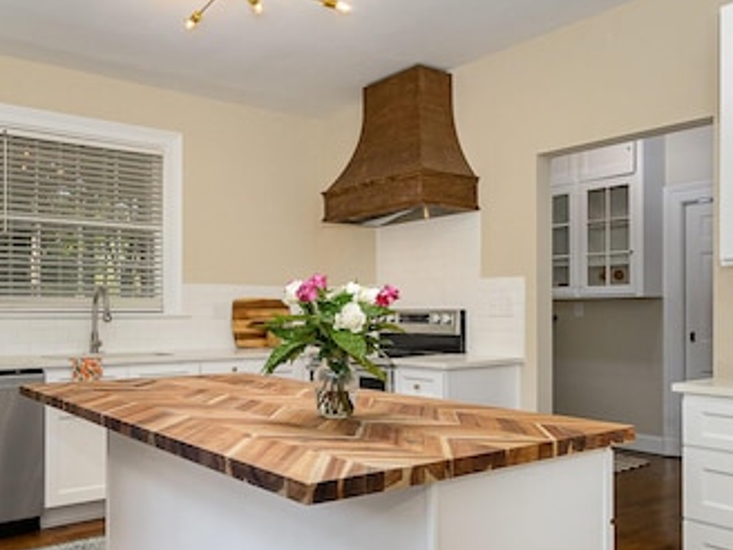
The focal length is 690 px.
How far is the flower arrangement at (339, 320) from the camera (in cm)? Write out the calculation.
Opposite edges: (265, 326), (396, 326)
True size: about 32.5 cm
Size in pixels = 396 - 265 = 131 px
Distance from the camera = focal length * true size / size in pixels = 690 * 32.5 / 131 = 171.2 cm
